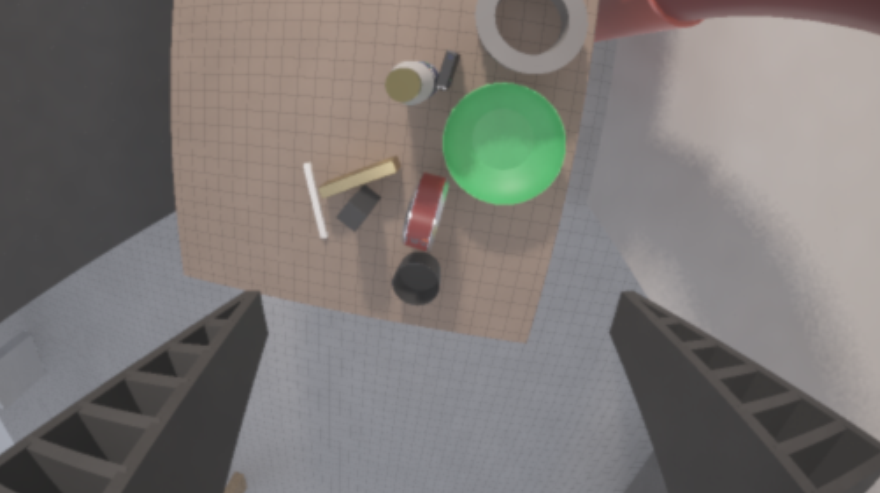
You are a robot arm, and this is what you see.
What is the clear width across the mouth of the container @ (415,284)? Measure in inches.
About 2.3 inches.
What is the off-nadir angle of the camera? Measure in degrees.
About 24 deg.
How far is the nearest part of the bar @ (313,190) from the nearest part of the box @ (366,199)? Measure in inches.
About 1.8 inches.
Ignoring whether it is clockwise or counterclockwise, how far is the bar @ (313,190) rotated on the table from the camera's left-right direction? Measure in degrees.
About 82 deg.
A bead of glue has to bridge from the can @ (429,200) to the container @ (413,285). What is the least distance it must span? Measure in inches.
About 0.9 inches.
